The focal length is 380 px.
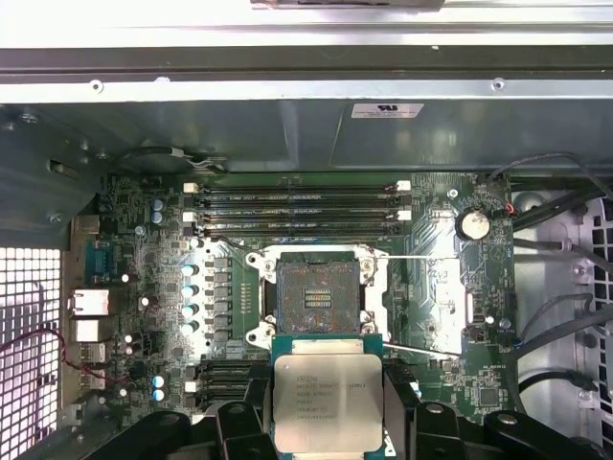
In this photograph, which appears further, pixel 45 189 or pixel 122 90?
pixel 45 189

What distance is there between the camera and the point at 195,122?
7.20 inches

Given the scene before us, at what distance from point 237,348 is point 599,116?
0.246 metres

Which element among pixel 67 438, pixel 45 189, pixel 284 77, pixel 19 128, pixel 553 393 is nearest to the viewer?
pixel 284 77

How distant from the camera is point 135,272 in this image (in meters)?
0.276

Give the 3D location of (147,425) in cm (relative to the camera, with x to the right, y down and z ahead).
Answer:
(-4.1, 4.9, 9.7)

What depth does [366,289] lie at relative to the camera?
10.53 inches

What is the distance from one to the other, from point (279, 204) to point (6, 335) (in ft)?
0.575

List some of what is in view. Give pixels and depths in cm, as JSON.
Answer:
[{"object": "empty socket", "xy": [315, 296], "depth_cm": 27.1}, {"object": "cpu", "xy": [328, 393], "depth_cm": 14.4}]

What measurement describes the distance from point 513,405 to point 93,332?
0.296m

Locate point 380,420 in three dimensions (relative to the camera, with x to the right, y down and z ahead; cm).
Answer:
(2.8, 7.0, 14.3)

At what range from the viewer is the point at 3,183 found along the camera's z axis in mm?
162

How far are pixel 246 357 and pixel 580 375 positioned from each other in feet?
0.817

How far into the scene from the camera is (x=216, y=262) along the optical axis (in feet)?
0.887

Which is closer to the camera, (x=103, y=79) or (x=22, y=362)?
(x=103, y=79)

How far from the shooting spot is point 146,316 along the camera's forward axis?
27.4 cm

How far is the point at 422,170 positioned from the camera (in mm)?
279

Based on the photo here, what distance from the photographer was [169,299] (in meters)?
0.275
